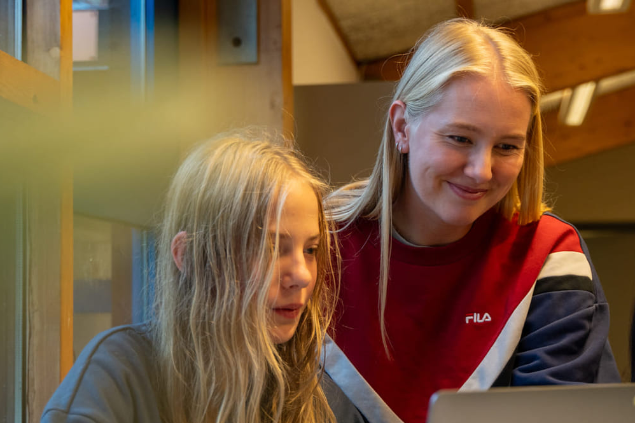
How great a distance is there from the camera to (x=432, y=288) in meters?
1.66

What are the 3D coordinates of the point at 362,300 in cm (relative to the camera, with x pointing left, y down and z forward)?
(-8, 16, 167)

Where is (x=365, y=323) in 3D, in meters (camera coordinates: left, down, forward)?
(-0.08, 0.19, 1.66)

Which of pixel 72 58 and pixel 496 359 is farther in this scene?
pixel 72 58

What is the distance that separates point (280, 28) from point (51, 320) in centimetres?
136

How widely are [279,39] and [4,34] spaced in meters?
1.16

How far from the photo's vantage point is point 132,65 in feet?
9.62

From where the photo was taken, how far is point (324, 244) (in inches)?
58.0

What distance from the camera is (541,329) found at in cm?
157

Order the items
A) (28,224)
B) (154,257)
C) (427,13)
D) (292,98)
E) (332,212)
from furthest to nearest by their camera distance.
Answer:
(427,13), (292,98), (28,224), (332,212), (154,257)

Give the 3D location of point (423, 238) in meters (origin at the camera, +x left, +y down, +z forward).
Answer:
(-0.19, 0.05, 1.71)

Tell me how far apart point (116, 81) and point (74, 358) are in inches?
33.1

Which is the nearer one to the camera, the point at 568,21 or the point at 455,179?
the point at 455,179

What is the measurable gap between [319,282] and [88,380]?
1.35 ft

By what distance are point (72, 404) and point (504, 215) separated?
34.4 inches

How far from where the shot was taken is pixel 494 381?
1592 millimetres

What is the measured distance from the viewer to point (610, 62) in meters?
4.67

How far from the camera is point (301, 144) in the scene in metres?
3.40

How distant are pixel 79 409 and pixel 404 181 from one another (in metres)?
0.81

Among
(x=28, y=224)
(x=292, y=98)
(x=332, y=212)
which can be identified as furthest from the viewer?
(x=292, y=98)

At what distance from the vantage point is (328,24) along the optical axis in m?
4.25

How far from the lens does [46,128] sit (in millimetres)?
227

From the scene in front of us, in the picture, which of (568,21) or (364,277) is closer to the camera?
(364,277)
